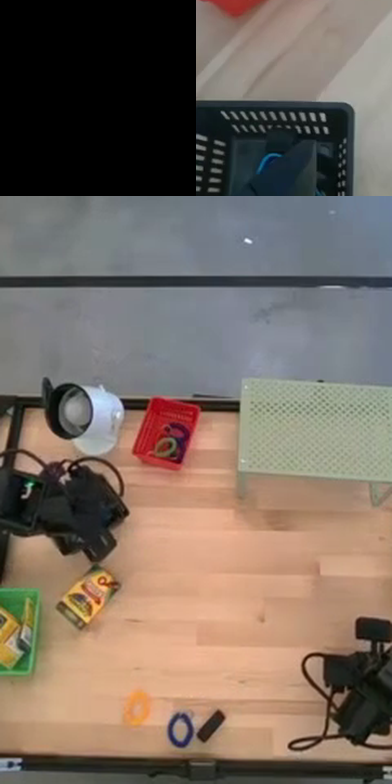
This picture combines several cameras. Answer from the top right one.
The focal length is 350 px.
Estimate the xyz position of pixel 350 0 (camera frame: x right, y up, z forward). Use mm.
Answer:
(50, 86, 305)

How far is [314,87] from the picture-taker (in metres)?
0.289

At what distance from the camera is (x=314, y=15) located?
0.307 m

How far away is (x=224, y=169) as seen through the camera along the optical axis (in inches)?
10.86

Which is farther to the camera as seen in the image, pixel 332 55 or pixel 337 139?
pixel 332 55

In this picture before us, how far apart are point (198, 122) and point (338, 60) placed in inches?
4.77

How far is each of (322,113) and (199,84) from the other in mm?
126

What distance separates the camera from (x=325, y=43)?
297 mm

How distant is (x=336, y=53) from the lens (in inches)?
11.55

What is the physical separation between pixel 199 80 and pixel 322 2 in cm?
12.6

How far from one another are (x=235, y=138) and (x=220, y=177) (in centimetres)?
3.2

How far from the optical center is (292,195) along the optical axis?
0.072 metres

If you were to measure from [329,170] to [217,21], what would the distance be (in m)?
0.168

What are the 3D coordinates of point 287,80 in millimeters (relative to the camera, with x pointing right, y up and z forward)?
(-5, 14, 294)

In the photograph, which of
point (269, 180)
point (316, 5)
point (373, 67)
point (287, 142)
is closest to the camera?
point (269, 180)

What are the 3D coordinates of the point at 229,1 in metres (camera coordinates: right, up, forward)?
(-0.051, 0.077, 0.286)

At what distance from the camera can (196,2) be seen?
0.332m

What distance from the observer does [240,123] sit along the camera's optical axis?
26.3 centimetres

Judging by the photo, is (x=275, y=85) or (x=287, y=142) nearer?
(x=287, y=142)

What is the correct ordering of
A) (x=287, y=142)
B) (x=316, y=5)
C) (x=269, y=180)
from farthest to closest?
(x=316, y=5) > (x=287, y=142) > (x=269, y=180)

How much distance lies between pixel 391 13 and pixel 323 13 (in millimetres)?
59

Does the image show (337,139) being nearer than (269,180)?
No

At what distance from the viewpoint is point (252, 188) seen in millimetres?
74
